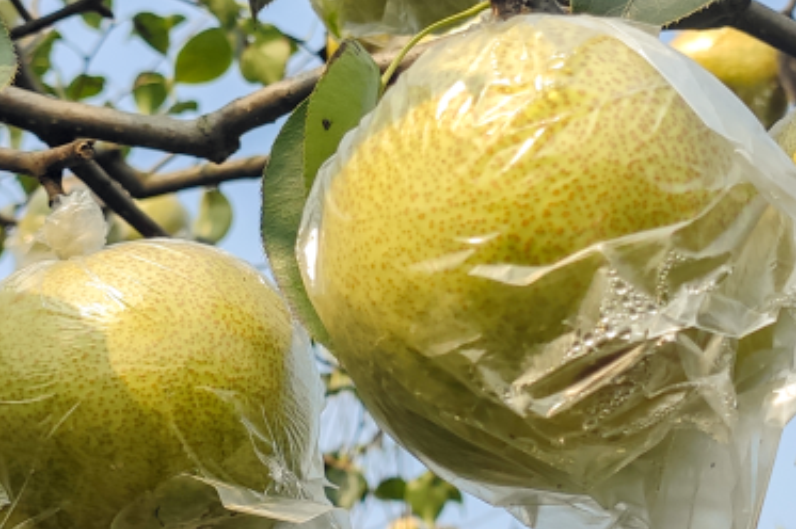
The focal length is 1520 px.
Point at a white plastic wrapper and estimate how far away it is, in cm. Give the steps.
Position in the image: (583, 286)
Edge pixels: (395, 84), (769, 474)
Size in the image = sqrt((769 - 395)^2 + (474 - 84)^2) = 540 px
Physical size ≈ 10.2 cm
Depth = focal length * physical size / size in the image = 1520 * 10.2 / 540 = 28.7 cm
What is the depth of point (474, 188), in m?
0.28
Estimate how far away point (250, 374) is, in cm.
34.1
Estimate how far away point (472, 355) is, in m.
0.28
